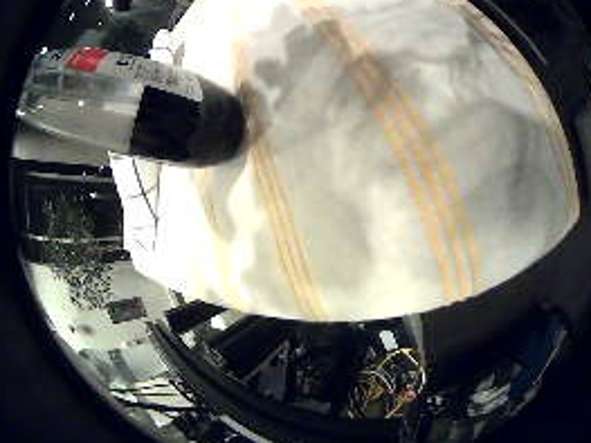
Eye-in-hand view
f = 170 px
What's the camera depth reading for the point at <371, 183>?
=> 5.8 cm or so.
Can you tell how far the point at <192, 79> is from the camera?
=> It's roughly 5.8 cm from the lens.
How far from the camera would you say the point at <205, 79> is?
=> 6.8 cm from the camera.
Which one is more in the foreground, the point at <313, 221> or the point at <410, 232>?
=> The point at <410, 232> is the nearer one.
How far off is the point at <237, 270> from whoever took this picture?
=> 11.3 cm, roughly.
What is the depth value of the point at <176, 282>?
=> The camera is 21.8 cm from the point at <176, 282>.
I'd like to know the distance between the point at <371, 183> and the point at <192, 79>.
=> Just about 9.9 cm.
